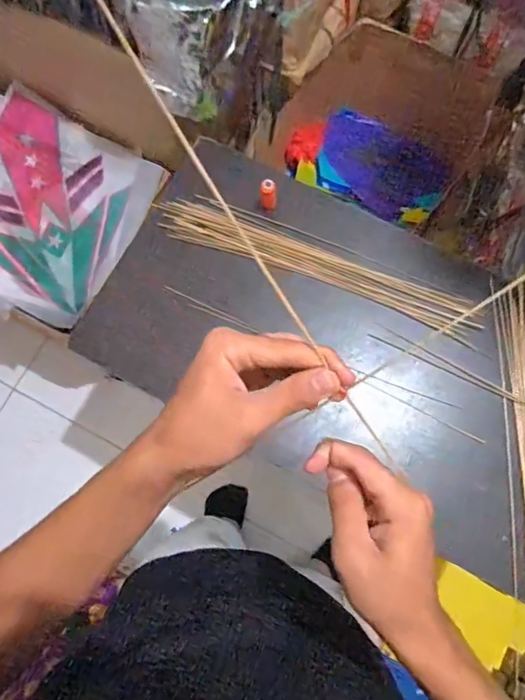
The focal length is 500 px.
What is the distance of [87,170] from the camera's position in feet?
3.565

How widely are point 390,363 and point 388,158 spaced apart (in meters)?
1.024

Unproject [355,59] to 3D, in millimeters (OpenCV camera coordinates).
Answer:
(249, -776, 1346)

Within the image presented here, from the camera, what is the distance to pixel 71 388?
1.524 metres

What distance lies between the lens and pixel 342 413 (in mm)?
702

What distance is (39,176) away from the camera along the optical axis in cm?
107.0

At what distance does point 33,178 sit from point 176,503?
841 millimetres

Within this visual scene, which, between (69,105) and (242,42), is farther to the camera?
(69,105)

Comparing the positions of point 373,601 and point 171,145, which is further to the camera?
point 171,145

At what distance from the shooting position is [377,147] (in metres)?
1.510

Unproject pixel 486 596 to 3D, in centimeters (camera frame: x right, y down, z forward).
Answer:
(28.5, 31.4, 64.2)

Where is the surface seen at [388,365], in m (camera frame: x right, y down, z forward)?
(0.180, 0.022, 0.722)

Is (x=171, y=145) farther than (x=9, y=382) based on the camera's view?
No

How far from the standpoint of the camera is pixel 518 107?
134.1 centimetres

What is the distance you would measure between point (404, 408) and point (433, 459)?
78mm

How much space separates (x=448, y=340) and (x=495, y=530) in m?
0.262

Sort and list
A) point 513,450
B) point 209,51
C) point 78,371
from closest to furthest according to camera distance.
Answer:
1. point 513,450
2. point 209,51
3. point 78,371

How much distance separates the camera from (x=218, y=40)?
30.86 inches

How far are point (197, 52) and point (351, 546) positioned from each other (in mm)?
761

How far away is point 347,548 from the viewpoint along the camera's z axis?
335mm

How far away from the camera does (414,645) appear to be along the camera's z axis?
322 millimetres

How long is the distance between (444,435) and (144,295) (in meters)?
0.484

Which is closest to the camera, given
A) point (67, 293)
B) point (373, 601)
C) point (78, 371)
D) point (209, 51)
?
point (373, 601)
